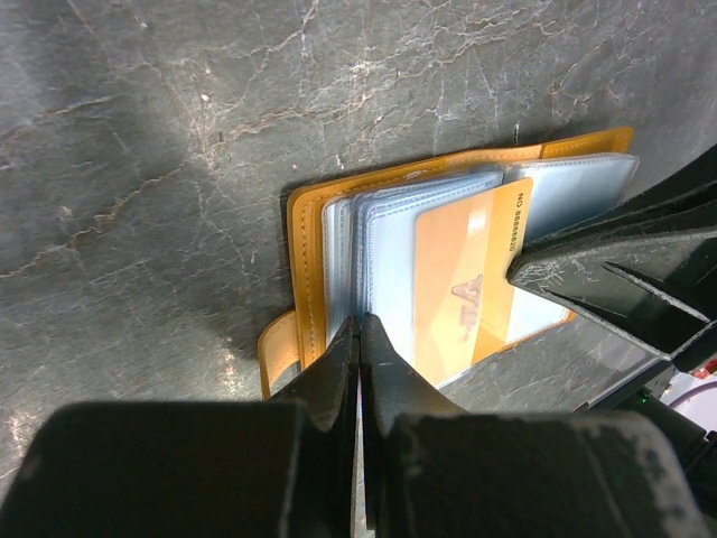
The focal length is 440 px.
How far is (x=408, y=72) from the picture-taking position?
0.419 ft

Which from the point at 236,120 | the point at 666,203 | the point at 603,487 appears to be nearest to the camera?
the point at 603,487

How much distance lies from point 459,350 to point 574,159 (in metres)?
0.089

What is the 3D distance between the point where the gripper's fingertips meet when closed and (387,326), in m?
0.010

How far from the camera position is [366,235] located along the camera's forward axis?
0.428ft

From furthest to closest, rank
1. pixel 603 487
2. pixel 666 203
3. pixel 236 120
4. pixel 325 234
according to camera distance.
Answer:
pixel 666 203 → pixel 325 234 → pixel 236 120 → pixel 603 487

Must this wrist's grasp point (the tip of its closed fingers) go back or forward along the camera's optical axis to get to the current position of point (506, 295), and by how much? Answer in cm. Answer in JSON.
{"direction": "forward", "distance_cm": 3.7}

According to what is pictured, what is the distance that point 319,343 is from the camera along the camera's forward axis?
151mm

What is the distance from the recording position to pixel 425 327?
0.541ft

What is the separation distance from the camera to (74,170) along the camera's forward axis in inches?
3.64

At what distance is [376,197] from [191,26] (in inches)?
2.48

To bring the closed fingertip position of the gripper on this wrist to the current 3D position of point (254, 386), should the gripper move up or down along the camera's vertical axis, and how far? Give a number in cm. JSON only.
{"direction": "down", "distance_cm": 2.0}

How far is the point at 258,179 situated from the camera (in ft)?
0.383

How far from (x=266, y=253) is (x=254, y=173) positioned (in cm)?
2.5

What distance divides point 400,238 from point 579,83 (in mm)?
106

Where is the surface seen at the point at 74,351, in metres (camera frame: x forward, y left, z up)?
(0.110, 0.073, -0.020)

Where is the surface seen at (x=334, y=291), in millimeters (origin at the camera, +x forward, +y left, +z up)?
(142, 10, -7)

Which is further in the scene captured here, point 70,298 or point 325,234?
point 325,234

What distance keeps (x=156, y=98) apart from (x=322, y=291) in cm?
7.2

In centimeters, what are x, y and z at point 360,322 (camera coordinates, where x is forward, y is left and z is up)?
(14.0, 0.2, -1.7)

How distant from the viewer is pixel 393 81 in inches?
4.97

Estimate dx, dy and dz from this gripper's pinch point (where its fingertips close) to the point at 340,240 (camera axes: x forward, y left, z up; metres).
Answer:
(-0.016, 0.006, 0.029)

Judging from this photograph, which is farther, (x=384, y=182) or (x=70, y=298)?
(x=384, y=182)

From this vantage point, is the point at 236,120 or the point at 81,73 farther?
the point at 236,120

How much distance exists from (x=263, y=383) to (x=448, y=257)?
7.6cm

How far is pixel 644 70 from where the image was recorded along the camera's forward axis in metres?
0.197

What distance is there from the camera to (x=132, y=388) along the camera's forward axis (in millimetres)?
124
